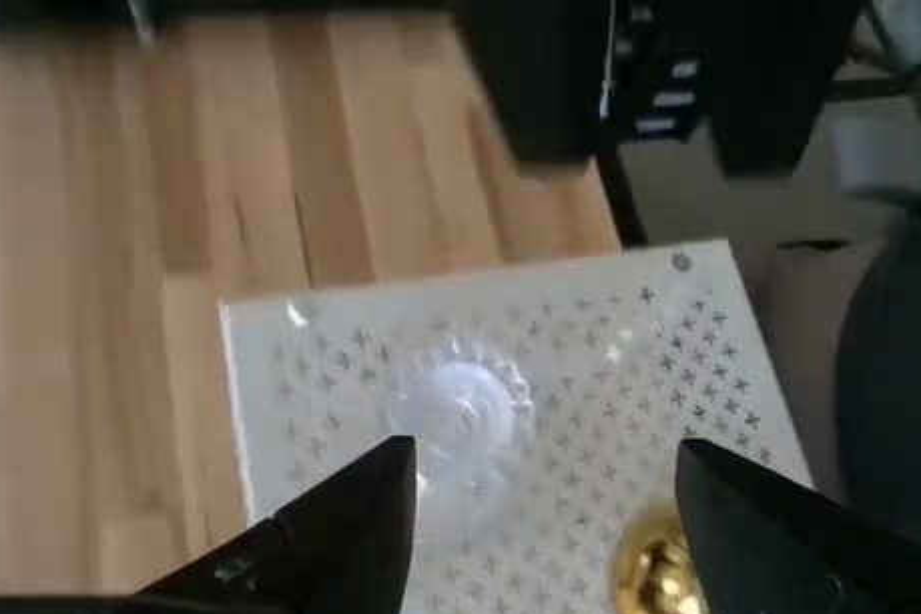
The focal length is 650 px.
[INFO] the gold holder at column 659, row 600 left/right from fingers: Right: 2.1 in.
[INFO] gripper approach distance the gold holder at column 659, row 600: 4.0 in.
[INFO] Fingers up or down in cam image for the gold holder at column 659, row 600: Down.
